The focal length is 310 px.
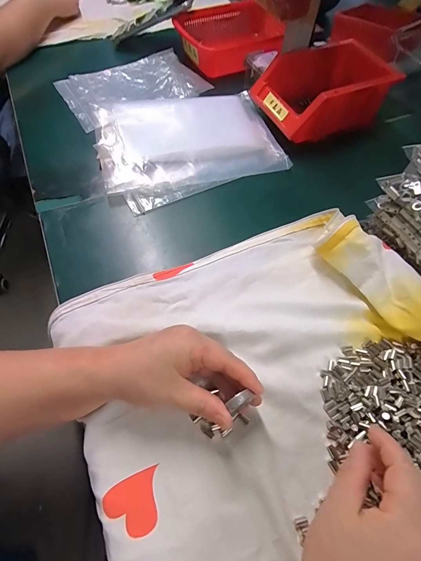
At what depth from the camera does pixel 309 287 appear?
1.152 feet

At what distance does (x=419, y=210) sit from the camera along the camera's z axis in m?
0.302

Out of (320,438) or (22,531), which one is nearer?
(320,438)

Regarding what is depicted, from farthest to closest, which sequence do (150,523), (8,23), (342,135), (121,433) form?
(8,23) → (342,135) → (121,433) → (150,523)

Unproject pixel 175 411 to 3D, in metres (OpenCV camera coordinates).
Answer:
(-0.032, 0.120, 0.281)

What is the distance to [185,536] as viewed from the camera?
23.9cm

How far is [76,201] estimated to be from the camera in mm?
402

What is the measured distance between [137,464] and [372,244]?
1.023 ft

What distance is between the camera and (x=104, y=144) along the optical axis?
1.371 feet

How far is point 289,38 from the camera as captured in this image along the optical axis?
465 millimetres

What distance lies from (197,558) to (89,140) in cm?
52.2

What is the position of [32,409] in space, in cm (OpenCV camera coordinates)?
(-14.1, 10.3, 24.5)

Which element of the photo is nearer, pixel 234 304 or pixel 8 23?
pixel 234 304

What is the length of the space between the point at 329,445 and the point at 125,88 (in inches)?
24.29

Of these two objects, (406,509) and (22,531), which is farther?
(22,531)

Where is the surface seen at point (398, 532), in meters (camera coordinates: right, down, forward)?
(0.107, 0.145, 0.176)

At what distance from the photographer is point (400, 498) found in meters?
0.185

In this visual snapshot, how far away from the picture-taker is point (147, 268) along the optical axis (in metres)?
0.358

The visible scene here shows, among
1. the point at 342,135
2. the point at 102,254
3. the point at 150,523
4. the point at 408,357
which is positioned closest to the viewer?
the point at 150,523

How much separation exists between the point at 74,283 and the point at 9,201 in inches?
32.03

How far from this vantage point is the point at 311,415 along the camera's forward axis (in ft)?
0.942

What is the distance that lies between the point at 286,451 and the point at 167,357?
0.138 metres

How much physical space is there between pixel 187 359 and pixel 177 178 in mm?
270
